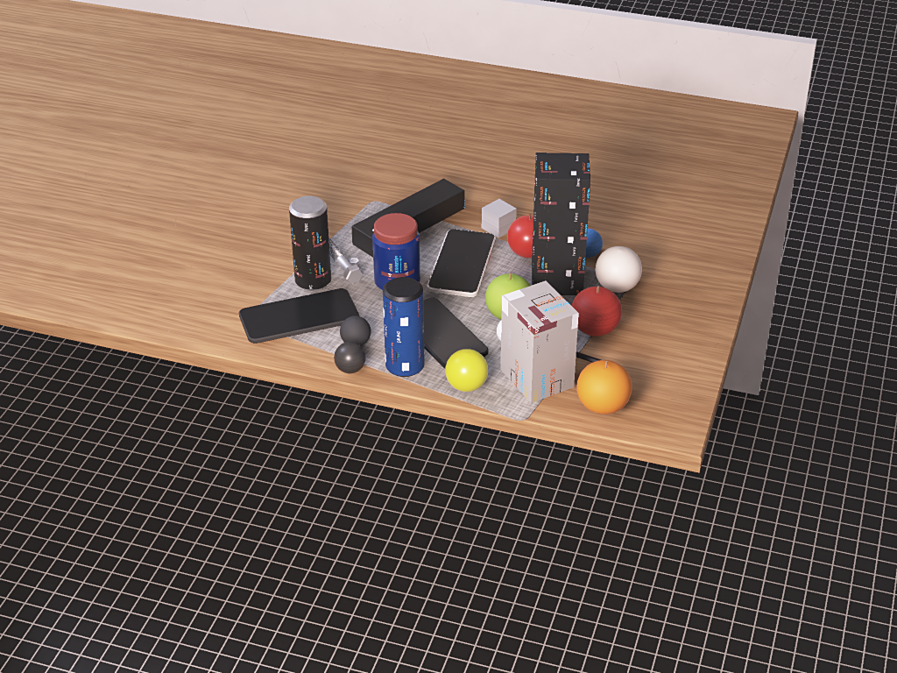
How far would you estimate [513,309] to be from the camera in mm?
1981

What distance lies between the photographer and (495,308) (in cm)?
213.0

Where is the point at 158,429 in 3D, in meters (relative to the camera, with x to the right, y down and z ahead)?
(-0.556, 0.179, 2.938)

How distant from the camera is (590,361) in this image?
2.088 metres

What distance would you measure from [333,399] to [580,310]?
1.005 m

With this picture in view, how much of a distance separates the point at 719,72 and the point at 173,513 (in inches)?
48.66

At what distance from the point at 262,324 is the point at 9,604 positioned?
2.661 ft

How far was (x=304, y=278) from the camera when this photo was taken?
7.222 feet

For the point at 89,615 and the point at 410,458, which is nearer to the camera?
the point at 89,615

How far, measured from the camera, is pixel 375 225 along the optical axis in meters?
2.168

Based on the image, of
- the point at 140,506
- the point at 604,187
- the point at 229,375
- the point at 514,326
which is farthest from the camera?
the point at 229,375

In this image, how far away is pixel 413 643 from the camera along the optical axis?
2.526 m

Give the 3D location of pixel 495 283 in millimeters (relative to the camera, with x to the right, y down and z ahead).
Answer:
(65, -74, 2135)

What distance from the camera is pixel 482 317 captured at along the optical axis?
2.168 m

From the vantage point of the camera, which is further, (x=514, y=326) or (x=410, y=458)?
(x=410, y=458)

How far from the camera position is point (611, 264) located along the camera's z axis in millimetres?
2170

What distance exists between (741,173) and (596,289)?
0.482 m
